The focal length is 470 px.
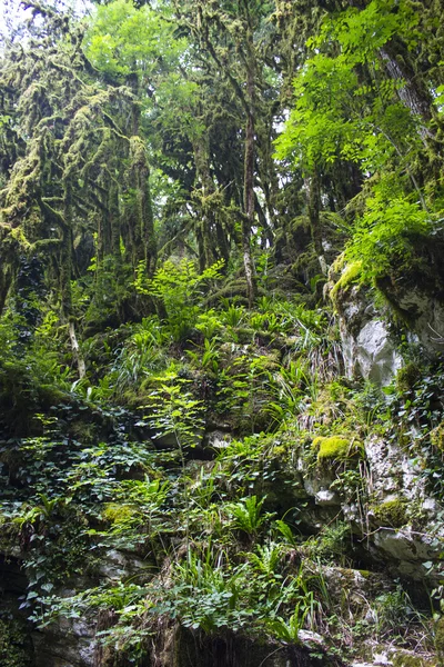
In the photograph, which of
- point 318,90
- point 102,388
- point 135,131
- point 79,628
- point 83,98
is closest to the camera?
point 79,628

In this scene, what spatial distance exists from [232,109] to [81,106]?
409 centimetres

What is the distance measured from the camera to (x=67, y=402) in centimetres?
638

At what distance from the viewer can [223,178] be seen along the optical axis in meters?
12.5

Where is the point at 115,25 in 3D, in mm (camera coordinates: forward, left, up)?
(11359, 2548, 7402)

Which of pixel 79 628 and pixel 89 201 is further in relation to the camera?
pixel 89 201

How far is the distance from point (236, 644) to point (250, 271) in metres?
6.02

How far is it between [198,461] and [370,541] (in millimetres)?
2640

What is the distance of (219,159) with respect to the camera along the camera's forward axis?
12.2 metres

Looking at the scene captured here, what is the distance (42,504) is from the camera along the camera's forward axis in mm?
5066

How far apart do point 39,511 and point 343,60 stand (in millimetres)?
5690

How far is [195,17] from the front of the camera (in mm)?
9070

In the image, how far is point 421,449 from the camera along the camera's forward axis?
399 cm

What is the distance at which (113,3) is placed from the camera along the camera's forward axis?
1123cm

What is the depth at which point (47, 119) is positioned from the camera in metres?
8.23

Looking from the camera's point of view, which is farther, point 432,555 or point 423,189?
point 423,189

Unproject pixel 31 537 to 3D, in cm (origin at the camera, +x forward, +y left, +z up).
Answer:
(464, 187, -200)

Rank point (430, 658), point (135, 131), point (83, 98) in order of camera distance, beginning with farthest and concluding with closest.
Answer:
point (135, 131), point (83, 98), point (430, 658)

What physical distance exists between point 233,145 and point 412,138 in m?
7.58

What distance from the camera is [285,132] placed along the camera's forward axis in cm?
523

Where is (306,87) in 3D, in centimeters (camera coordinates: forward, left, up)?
(518, -93, 270)

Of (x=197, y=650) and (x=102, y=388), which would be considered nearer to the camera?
(x=197, y=650)

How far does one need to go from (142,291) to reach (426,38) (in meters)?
5.63
